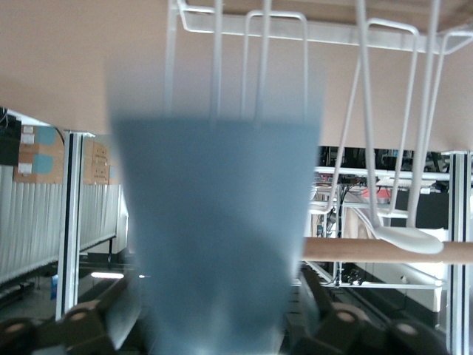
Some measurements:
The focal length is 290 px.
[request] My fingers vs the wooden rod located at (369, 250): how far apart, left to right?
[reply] Right by 8.4 cm.
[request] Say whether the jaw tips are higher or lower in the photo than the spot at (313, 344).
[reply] Higher.
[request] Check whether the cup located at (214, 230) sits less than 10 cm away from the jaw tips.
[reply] Yes.
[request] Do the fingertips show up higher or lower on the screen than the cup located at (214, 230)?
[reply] Lower.
